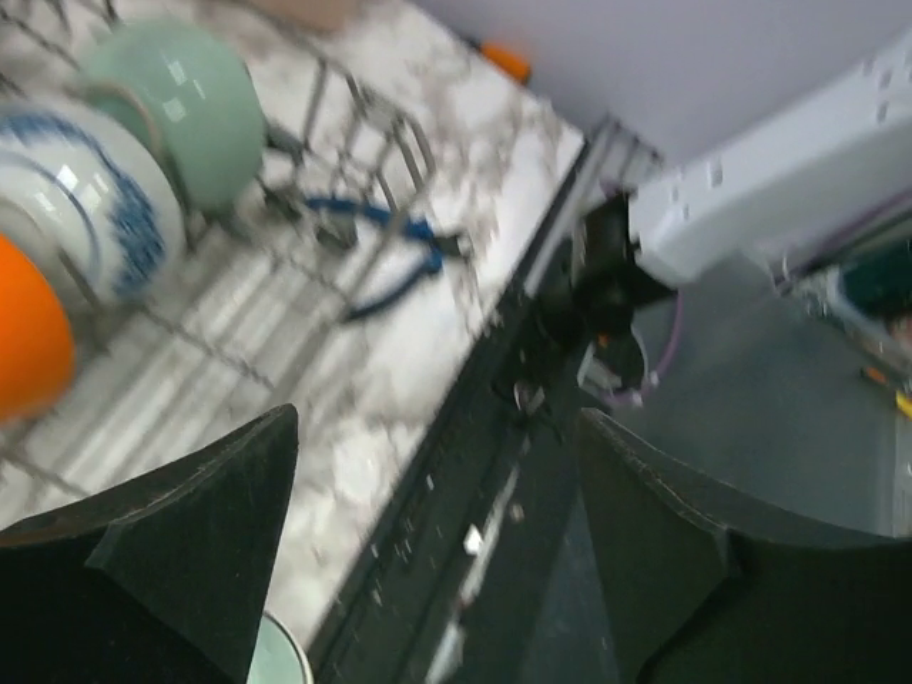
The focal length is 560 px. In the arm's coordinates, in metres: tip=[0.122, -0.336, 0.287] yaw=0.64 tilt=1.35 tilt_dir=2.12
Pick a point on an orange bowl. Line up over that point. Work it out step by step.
Orange bowl: at (36, 335)
Spot straight below the gripper: (289, 542)
Offset right in the image ≈ -0.142 m
Offset up in the image ≈ 0.071 m
Image right, in the arm's axes = (cos(yaw), sin(yaw)) = (cos(0.64), sin(0.64)) = (0.802, 0.597)
Image up, in the arm's axes = (-sin(yaw), cos(yaw)) = (-0.597, 0.802)
Move = offset right * image right + offset up * image up = -0.142 * (0.802, 0.597) + 0.071 * (-0.597, 0.802) = (-0.156, -0.028) m
New position = tip + move = (0.122, -0.336) + (-0.156, -0.028) = (-0.034, -0.364) m
Distance to move = sqrt((-0.156)^2 + (-0.028)^2) = 0.158 m
Lined up before the move (within 0.02 m)? 0.158 >= 0.02, so no
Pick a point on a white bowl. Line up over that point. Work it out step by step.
White bowl: at (83, 191)
Spot straight below the gripper: (289, 542)
Offset right in the image ≈ -0.139 m
Offset up in the image ≈ 0.143 m
Image right, in the arm's axes = (cos(yaw), sin(yaw)) = (cos(0.64), sin(0.64)) = (0.802, 0.597)
Image up, in the arm's axes = (-sin(yaw), cos(yaw)) = (-0.597, 0.802)
Move = offset right * image right + offset up * image up = -0.139 * (0.802, 0.597) + 0.143 * (-0.597, 0.802) = (-0.197, 0.032) m
New position = tip + move = (0.122, -0.336) + (-0.197, 0.032) = (-0.075, -0.304) m
Distance to move = sqrt((-0.197)^2 + 0.032^2) = 0.200 m
Lined up before the move (within 0.02 m)? 0.200 >= 0.02, so no
